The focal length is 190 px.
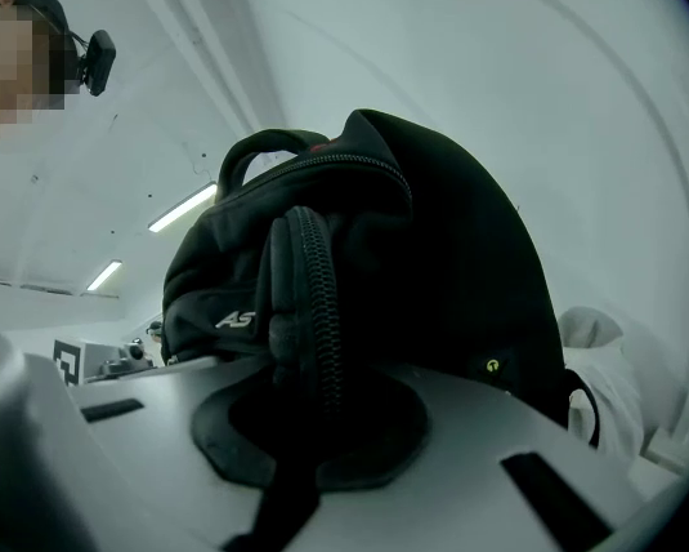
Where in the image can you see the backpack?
(302, 303)

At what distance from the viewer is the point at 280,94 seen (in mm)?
1133

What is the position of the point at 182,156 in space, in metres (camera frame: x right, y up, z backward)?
(-2.015, 1.472, -1.667)

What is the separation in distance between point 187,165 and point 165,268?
7.697ft

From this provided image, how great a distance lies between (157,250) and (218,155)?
239.2cm

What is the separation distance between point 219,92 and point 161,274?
3.762m

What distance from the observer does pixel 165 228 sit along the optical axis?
247.2 centimetres

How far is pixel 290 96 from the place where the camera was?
3.229 feet

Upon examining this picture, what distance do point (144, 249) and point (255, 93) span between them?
3.469m

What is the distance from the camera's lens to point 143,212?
1986mm

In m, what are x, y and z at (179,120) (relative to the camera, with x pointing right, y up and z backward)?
(-1.714, 1.623, -1.231)

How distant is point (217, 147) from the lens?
1.871 meters

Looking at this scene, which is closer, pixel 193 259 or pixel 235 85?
pixel 193 259

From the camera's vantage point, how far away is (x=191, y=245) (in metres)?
0.135

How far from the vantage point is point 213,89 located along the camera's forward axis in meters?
0.860

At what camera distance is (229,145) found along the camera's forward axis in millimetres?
1942
